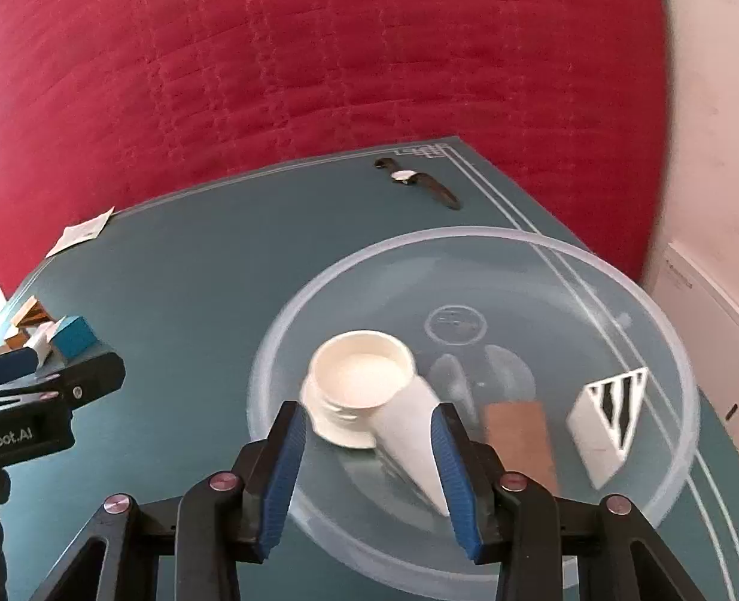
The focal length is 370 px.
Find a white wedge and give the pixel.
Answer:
(413, 436)

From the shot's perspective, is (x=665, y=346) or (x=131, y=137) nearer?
(x=665, y=346)

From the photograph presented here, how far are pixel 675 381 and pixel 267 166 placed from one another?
616 millimetres

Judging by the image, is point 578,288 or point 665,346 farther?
point 578,288

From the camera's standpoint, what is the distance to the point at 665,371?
148 mm

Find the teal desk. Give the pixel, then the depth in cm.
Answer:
[173,293], 31.3 cm

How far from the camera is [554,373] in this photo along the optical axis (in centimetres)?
18.7

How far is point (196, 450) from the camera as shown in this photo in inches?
6.95

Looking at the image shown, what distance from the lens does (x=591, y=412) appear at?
13.6 cm

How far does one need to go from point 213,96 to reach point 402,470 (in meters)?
0.619

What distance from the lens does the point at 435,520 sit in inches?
5.39

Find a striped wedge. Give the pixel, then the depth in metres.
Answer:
(610,424), 0.125 metres

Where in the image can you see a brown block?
[520,436]

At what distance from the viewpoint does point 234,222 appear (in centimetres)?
41.4

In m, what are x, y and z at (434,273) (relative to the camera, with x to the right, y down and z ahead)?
(0.045, -0.019, 0.253)

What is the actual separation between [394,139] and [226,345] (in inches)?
18.44

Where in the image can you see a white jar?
(359, 388)

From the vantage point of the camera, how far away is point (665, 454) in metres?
0.123

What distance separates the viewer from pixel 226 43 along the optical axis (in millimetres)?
460

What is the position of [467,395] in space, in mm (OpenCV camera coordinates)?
(51, 50, 184)

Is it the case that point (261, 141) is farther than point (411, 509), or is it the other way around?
point (261, 141)

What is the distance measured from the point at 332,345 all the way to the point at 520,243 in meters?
0.147
